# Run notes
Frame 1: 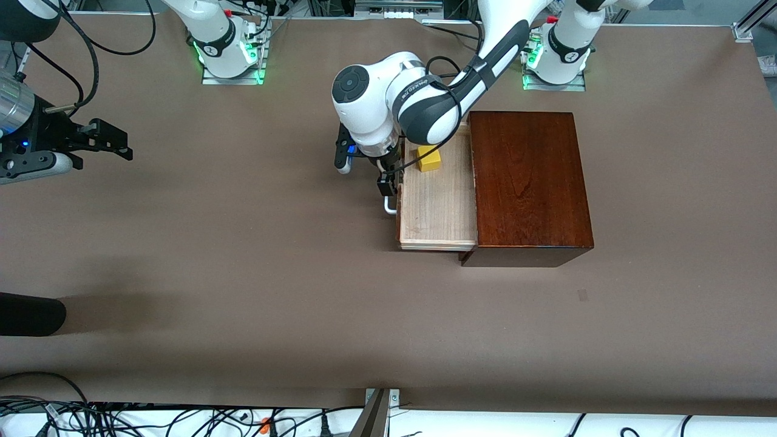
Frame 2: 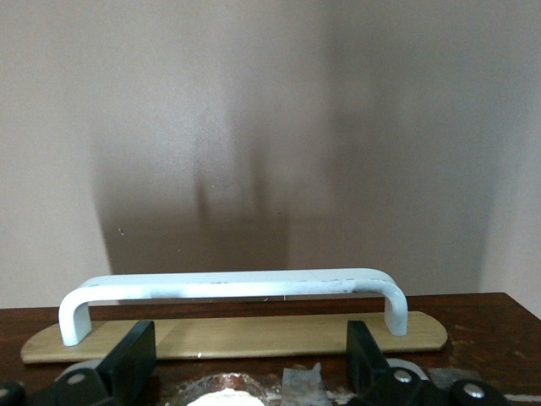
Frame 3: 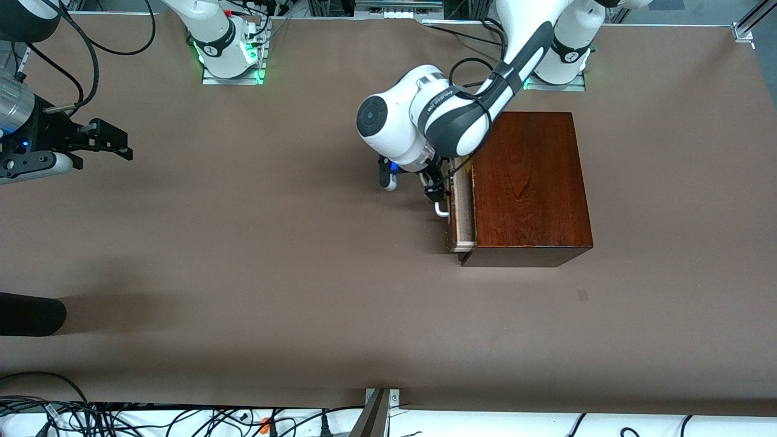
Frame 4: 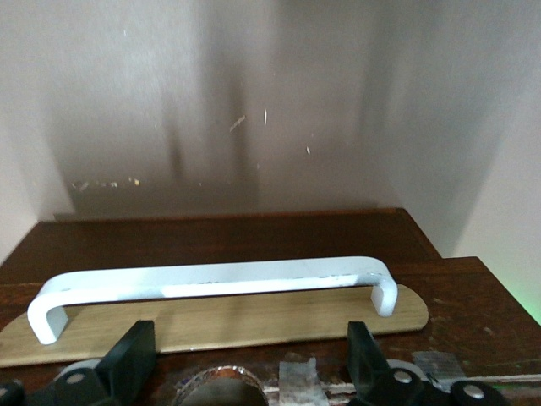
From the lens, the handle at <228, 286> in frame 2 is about 0.15 m away.
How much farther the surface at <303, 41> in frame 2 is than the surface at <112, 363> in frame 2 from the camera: 0.14 m.
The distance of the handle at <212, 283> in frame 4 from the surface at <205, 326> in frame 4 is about 0.03 m.
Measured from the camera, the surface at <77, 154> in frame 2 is 0.28 m away.
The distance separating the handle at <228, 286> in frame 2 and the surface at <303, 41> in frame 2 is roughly 0.20 m.
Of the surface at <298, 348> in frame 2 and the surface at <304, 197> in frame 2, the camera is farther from the surface at <304, 197> in frame 2.
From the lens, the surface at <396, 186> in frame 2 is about 0.29 m away.
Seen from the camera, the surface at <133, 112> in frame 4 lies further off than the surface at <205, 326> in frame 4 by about 0.07 m.
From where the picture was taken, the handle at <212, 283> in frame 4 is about 0.16 m away.
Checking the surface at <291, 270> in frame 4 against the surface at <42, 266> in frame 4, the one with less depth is the surface at <291, 270> in frame 4.
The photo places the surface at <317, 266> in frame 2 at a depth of 0.31 m.
